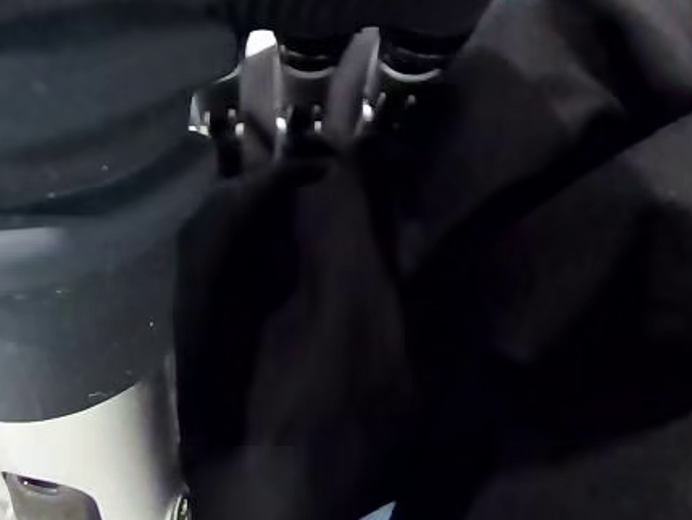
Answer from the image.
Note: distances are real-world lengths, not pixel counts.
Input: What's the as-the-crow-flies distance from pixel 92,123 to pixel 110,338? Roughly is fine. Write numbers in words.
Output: Three centimetres.
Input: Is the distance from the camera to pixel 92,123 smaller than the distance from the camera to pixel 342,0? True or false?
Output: True.
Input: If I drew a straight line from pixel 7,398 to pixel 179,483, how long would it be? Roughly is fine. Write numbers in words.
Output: Four centimetres.
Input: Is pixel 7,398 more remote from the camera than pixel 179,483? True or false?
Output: False.
